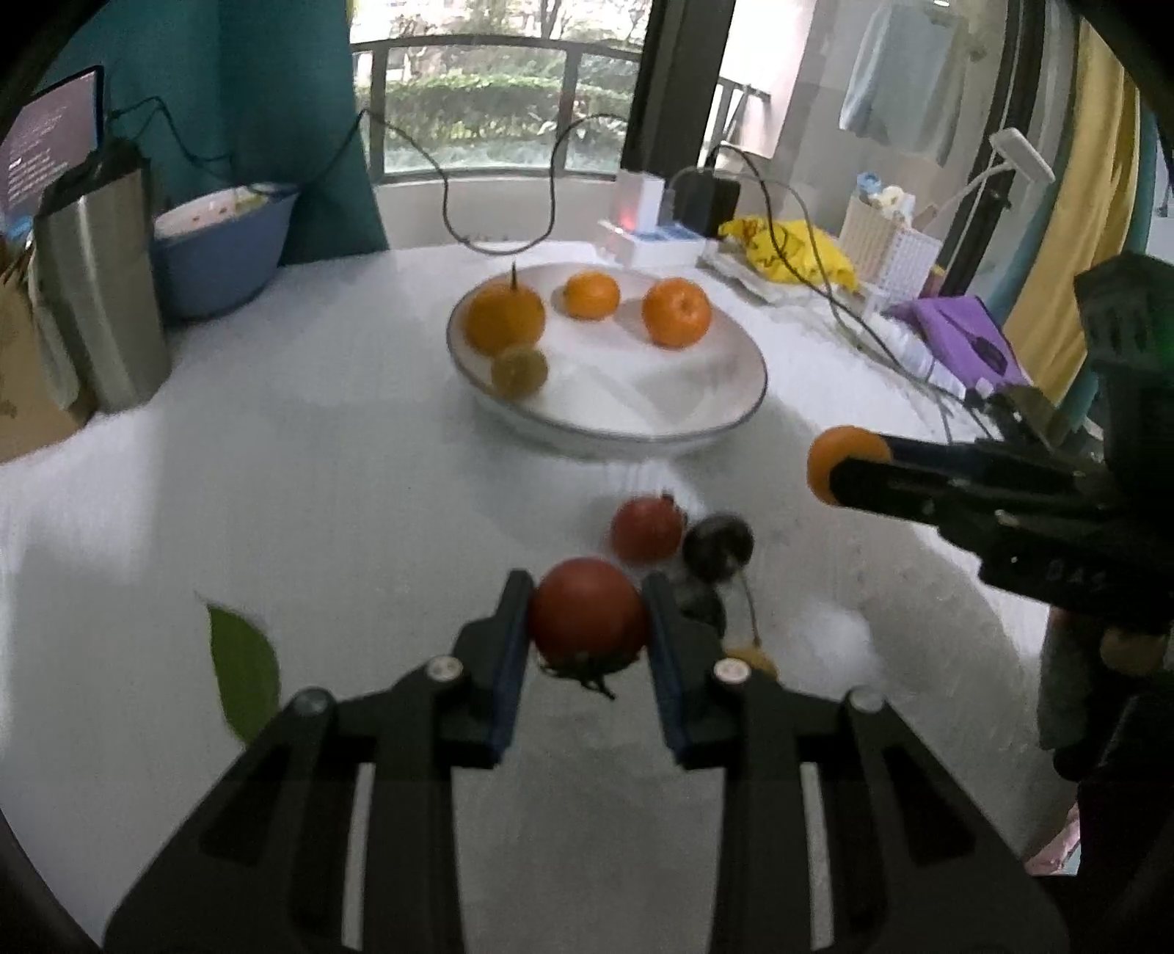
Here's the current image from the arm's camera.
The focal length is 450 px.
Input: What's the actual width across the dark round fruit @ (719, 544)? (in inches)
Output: 1.1 in
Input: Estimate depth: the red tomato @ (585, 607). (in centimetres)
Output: 10.2 cm
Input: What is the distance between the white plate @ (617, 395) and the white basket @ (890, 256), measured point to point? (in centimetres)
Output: 39.6 cm
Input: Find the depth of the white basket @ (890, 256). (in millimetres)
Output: 364 mm
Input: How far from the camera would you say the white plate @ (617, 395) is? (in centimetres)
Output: 23.6 cm
